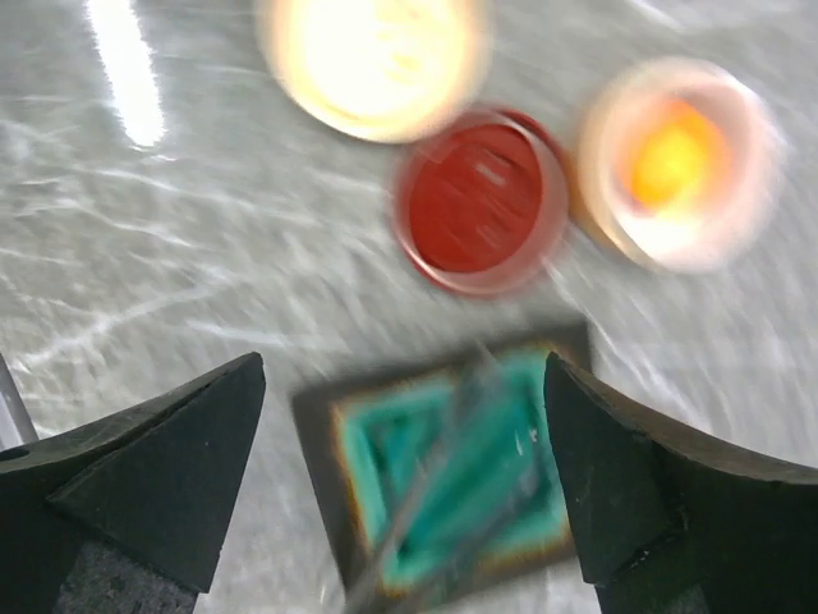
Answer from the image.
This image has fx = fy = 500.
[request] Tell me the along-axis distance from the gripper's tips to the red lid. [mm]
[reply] ~171mm
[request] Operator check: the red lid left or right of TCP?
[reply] right
